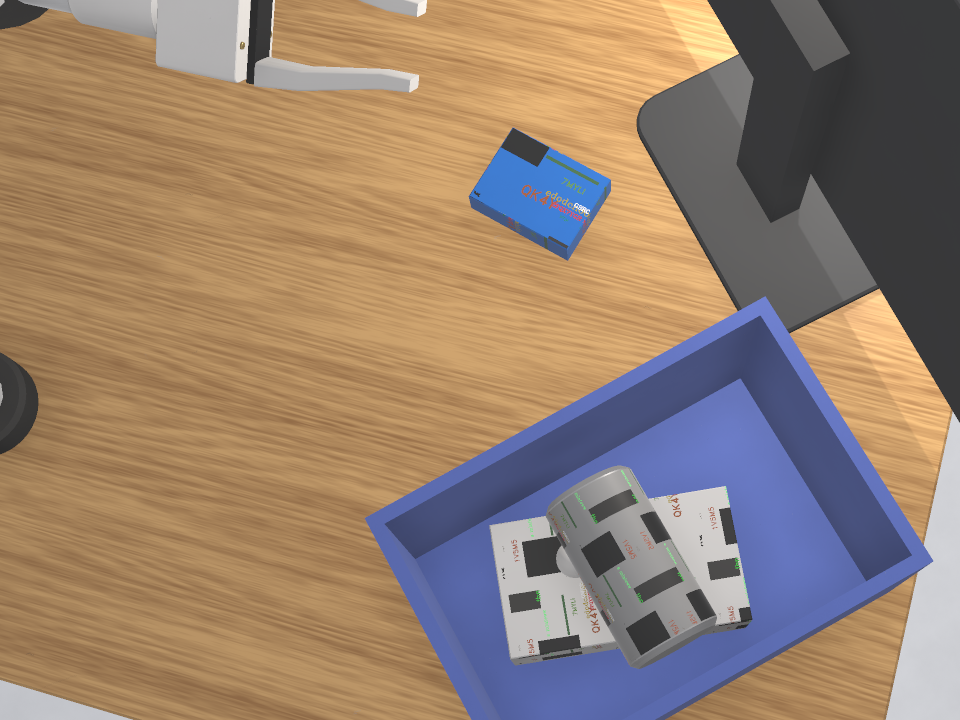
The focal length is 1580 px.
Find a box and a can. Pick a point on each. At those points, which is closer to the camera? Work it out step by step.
Box: at (540, 193), depth ≈ 122.3 cm
Can: at (630, 566), depth ≈ 102.2 cm
Depths: 102.2 < 122.3
Closer: can
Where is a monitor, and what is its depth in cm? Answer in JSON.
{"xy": [844, 129], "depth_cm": 104.1}
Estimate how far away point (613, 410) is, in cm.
106.9
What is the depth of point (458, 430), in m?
1.21
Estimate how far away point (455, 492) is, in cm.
104.6
